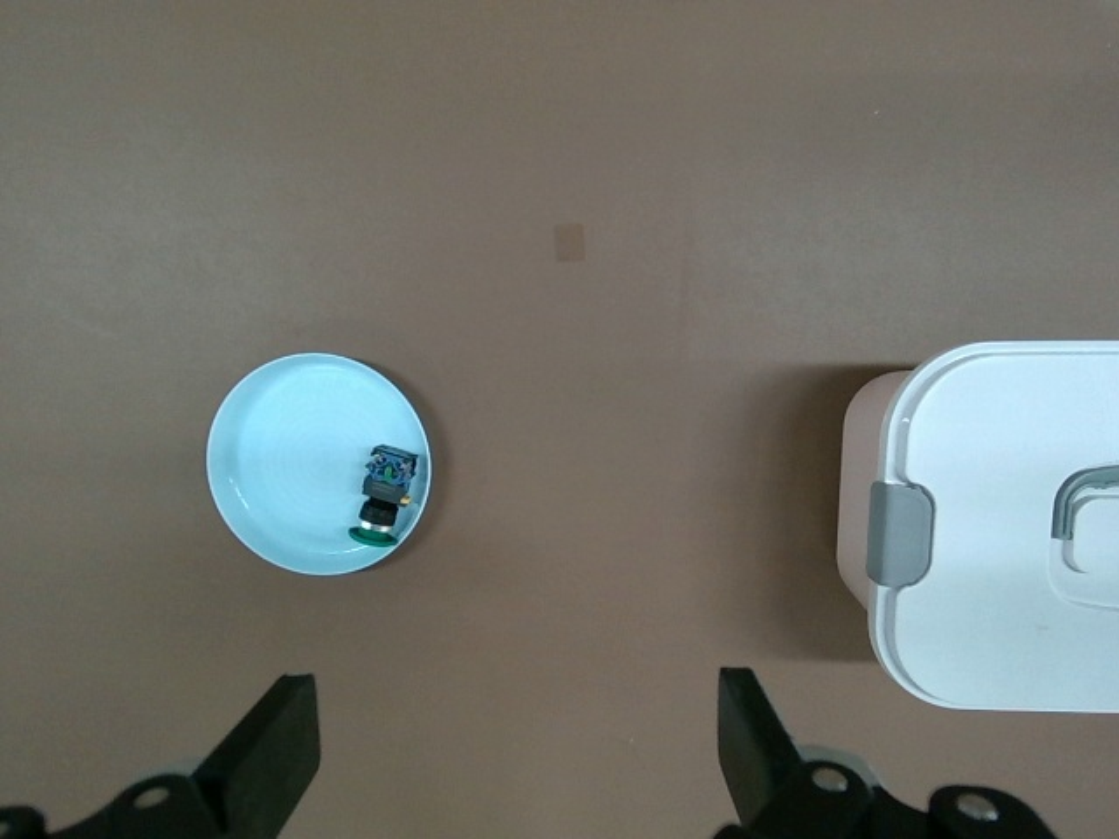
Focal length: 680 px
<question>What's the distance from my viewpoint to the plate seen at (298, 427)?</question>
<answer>Approximately 56.7 cm.</answer>
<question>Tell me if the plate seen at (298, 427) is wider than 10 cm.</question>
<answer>Yes</answer>
